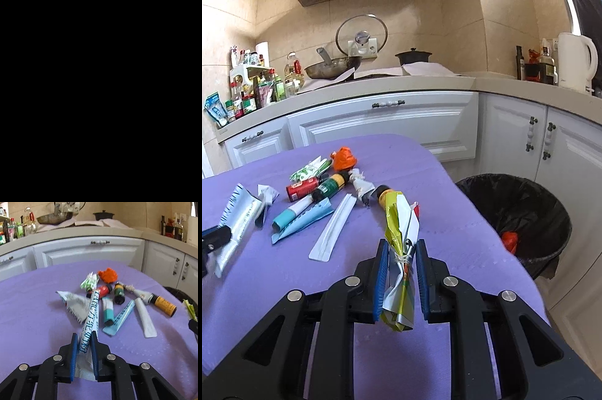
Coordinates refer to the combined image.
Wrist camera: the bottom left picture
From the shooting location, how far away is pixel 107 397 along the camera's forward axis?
0.306ft

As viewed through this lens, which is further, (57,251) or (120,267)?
(57,251)

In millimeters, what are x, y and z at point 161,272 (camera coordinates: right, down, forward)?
(470, -215, 726)

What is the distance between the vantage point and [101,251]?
2.193ft

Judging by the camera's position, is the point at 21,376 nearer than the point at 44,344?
Yes

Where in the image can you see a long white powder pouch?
(91, 313)

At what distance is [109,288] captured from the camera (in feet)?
0.863

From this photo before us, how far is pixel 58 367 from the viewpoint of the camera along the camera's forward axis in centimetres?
6.5

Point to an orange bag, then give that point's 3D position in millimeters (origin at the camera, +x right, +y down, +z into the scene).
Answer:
(108, 275), at (26, -70, 302)

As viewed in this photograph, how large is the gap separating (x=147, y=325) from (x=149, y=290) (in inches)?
5.56

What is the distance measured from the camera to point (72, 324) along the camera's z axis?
187mm

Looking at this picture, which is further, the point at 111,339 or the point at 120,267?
the point at 120,267

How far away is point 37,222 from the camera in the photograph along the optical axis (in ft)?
2.113

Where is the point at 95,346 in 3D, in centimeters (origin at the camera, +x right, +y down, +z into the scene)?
(-0.2, 3.9, 9.0)

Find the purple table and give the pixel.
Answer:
[9, 322]

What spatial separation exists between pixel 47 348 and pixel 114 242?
0.718 meters

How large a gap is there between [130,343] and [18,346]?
0.182 metres

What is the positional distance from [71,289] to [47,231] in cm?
47.9

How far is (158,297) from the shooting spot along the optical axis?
230mm

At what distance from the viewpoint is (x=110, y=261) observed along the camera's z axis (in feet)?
1.599
